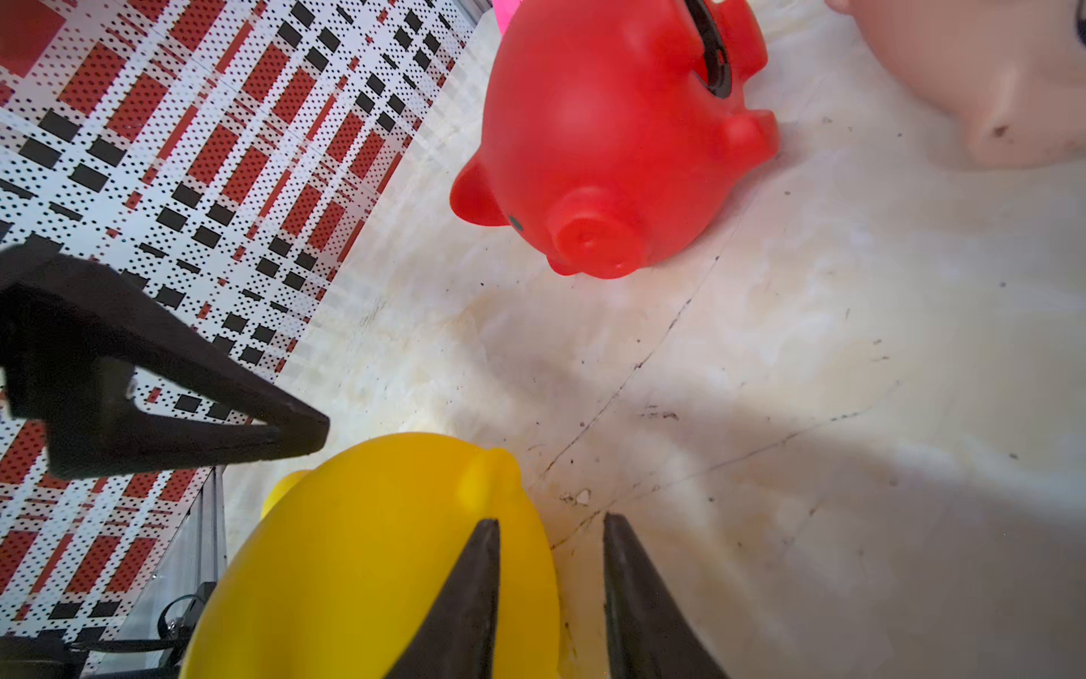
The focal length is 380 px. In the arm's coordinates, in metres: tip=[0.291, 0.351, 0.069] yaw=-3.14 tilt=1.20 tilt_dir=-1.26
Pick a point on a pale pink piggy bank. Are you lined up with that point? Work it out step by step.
Pale pink piggy bank: pixel (990, 57)
Spot straight below the gripper: (650, 573)
Gap right in the image ≈ 0.126 m
Gap up in the image ≈ 0.092 m
Image right, in the arm's axes = (cos(yaw), sin(yaw)) = (cos(-3.14), sin(-3.14)) = (-1.000, -0.002)
Image up, in the arm's axes = (-sin(yaw), cos(yaw)) = (0.002, -1.000)
Move = gap right * image right + gap up * image up = 0.126 * (-1.000, -0.002) + 0.092 * (0.002, -1.000) = (-0.126, -0.092) m
New position = tip + move = (0.291, 0.351) + (-0.126, -0.092) = (0.165, 0.259) m
Distance to move = sqrt((-0.126)^2 + (-0.092)^2) = 0.156 m
Lined up (within 0.02 m)? 0.156 >= 0.02, so no
